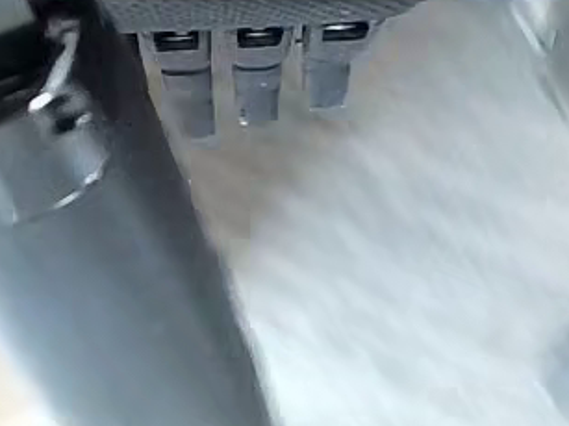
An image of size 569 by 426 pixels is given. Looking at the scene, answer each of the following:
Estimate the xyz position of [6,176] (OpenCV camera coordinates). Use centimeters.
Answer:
(-3.0, -0.4, 5.7)

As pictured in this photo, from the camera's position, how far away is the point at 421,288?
0.621m

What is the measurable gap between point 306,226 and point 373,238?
0.071 meters

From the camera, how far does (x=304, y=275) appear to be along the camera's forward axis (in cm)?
64.4

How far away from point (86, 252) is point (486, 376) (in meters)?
0.623

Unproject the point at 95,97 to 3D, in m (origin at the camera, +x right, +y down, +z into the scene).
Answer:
(-0.022, -0.013, 0.060)

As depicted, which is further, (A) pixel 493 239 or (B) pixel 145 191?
(A) pixel 493 239

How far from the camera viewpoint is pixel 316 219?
62.6cm

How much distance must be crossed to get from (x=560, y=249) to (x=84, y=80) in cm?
60.2

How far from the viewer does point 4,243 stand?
6.2 centimetres

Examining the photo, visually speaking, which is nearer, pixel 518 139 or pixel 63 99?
pixel 63 99

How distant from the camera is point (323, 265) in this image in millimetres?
637

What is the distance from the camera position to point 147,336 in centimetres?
7.9

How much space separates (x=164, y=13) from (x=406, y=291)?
1.906 ft

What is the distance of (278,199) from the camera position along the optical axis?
0.630m

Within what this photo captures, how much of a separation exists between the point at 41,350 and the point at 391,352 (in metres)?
0.597

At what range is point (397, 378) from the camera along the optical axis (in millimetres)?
644

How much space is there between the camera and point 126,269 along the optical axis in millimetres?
71

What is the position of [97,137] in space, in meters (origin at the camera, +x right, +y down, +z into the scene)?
(-0.022, -0.009, 0.061)

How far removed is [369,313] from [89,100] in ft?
1.970

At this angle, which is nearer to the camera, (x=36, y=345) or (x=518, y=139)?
(x=36, y=345)
